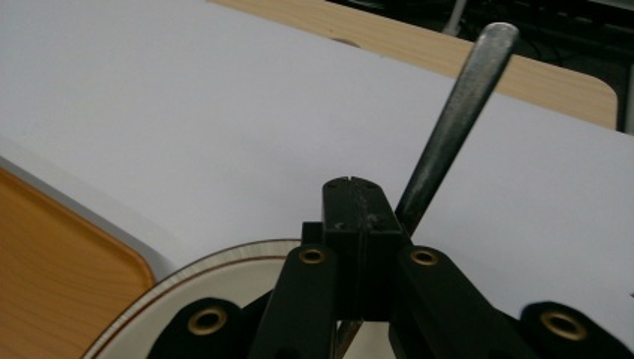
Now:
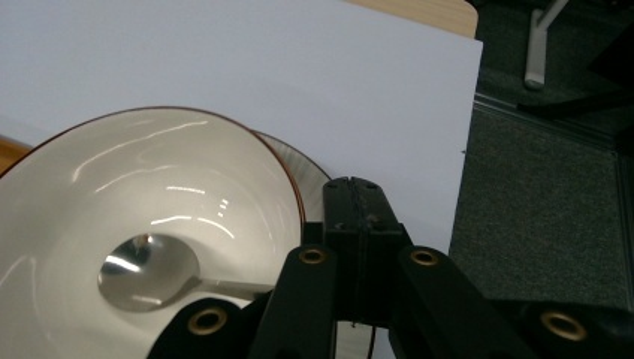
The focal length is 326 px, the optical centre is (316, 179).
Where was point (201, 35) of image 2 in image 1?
[303, 113]
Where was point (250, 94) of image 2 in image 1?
hidden
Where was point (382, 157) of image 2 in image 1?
[520, 293]
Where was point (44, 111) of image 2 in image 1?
[141, 191]
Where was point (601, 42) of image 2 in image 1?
out of view
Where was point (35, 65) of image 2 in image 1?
[139, 138]
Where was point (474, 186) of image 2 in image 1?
hidden
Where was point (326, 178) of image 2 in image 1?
hidden
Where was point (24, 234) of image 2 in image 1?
out of view
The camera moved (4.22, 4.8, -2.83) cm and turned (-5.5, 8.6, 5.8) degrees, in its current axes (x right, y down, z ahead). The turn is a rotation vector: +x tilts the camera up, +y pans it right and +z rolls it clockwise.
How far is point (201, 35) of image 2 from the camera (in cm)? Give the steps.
In image 1: (303, 113)
Lens distortion: small
With the camera's turn undone = (303, 113) rotated by (5.5, -8.6, -5.8) degrees = (244, 82)
Disparity in y = 82 - 35 = 47 px
Pixels from centre = 82 - 179 = -97 px
Depth = (focal length * move down - pixels from centre * move ahead) / disparity = (326 * 4.8 - (-97) * (-2.83)) / 47 = (1564.8 - 274.51) / 47 = 1290.29 / 47 = 27.5 cm
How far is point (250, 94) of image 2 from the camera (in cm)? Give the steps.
In image 1: hidden, so can't triangulate
Estimated depth ~ 23.8 cm
